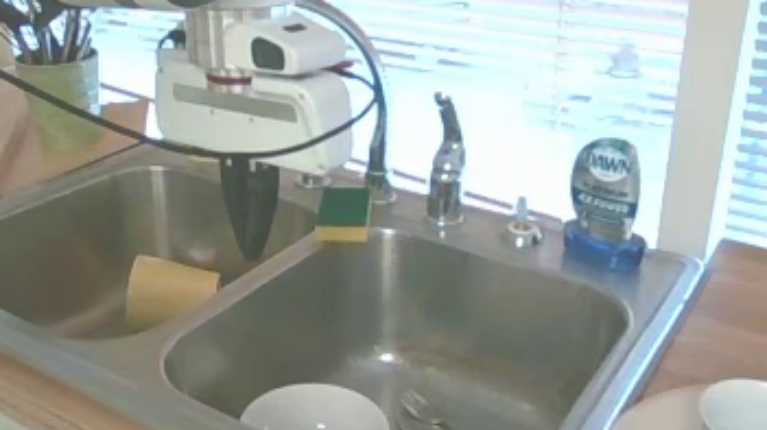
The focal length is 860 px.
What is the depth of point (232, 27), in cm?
64.6
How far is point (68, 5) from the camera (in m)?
0.633
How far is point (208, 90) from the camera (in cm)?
71.5
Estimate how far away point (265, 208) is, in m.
0.735
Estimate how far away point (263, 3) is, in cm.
64.7
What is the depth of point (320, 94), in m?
0.641
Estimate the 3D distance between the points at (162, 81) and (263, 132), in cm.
12.2
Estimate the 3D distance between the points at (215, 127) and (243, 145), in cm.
3.4
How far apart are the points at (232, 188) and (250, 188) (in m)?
0.022
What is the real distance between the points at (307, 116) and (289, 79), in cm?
3.0
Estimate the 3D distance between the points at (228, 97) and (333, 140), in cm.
10.6
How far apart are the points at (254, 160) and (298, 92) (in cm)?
9.5
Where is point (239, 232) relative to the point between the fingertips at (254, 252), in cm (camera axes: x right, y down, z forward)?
-1.2, -1.8, -1.2
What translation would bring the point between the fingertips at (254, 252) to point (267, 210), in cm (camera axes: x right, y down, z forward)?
1.4, -3.7, -2.3
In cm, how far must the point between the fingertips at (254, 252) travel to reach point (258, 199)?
6.0
